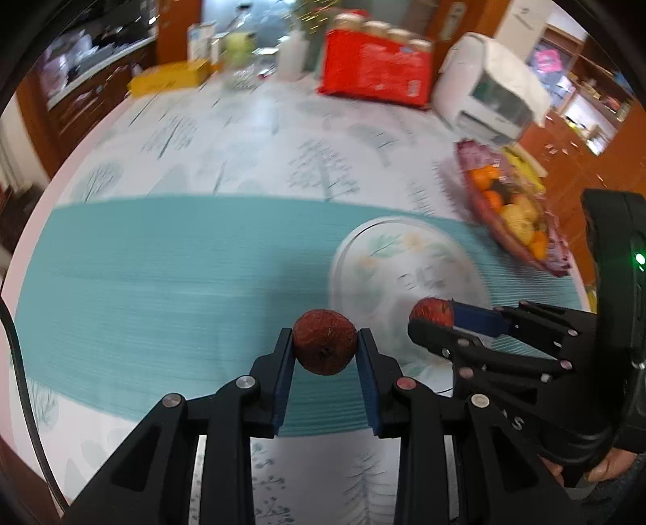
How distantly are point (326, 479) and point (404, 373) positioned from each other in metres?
0.113

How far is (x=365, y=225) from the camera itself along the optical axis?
0.265 m

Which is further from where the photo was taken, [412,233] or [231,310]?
[412,233]

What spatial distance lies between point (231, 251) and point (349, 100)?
43.2 centimetres

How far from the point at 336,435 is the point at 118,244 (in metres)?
0.271

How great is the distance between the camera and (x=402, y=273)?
246mm

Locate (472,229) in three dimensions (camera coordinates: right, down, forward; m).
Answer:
(0.221, -0.065, 0.311)

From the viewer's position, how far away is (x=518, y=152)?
40.7 cm

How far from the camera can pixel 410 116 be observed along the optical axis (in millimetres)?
460

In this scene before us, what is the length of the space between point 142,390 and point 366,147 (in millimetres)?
410

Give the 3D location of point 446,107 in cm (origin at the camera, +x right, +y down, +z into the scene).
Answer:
(32.1, -42.7, 47.1)

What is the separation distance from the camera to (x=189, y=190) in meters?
0.239

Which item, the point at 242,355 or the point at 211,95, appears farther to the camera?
the point at 211,95

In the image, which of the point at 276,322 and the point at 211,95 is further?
the point at 211,95

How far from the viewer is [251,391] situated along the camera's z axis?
0.072 metres

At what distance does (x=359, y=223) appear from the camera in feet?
0.866

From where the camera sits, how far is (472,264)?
27.8 cm

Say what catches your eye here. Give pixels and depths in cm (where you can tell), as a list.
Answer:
- white appliance (489, 85)
- yellow box (170, 79)
- plate (404, 259): 25.4 cm
- red package (376, 69): 37.8 cm
- small dark red apple (325, 347): 10.7 cm
